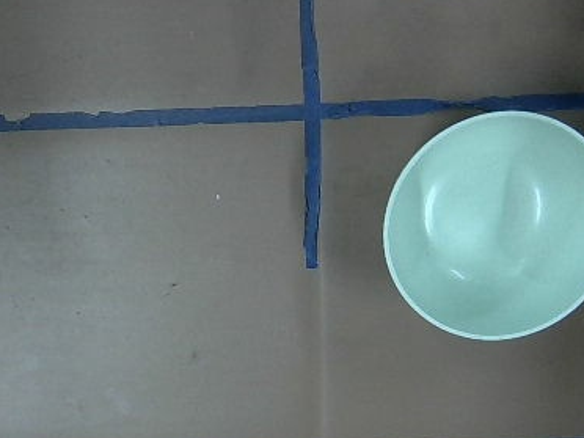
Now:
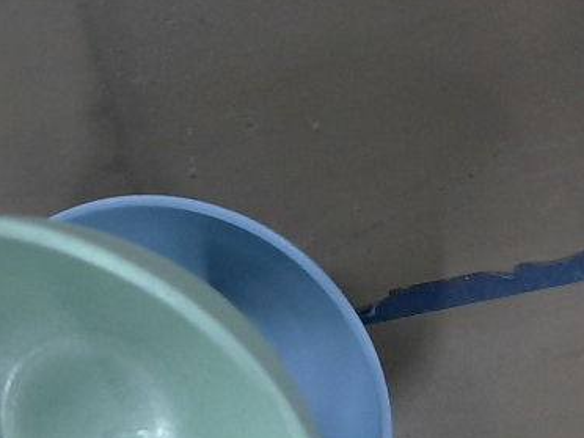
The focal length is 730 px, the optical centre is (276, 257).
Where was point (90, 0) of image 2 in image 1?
out of view
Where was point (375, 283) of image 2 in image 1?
[22, 108]
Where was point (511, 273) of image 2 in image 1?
[95, 116]
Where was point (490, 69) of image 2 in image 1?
[96, 1]
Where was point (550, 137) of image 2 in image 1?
[123, 45]
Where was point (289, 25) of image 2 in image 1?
out of view
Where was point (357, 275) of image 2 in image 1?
[12, 101]
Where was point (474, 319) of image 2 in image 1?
[74, 138]
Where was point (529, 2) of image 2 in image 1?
out of view
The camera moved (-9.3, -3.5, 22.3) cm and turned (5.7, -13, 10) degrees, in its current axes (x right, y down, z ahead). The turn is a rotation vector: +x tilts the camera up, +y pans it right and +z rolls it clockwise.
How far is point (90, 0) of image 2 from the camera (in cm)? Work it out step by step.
Match in image 1: out of view, so can't triangulate
Estimated depth ~ 24.7 cm
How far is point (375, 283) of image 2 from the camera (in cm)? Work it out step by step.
Match in image 1: (22, 108)
Lens distortion: small
Without the rotation = (22, 108) rotated by (-5.7, 13, -10) degrees = (184, 217)
Shift in x = 184 - 375 = -191 px
Pixels from centre = 184 - 276 = -92 px
Depth = (focal length * move right - pixels from centre * move ahead) / shift = (730 * (-9.3) - (-92) * 22.3) / (-191) = (-6789 - (-2051.6)) / (-191) = -4737.4 / (-191) = 24.8 cm
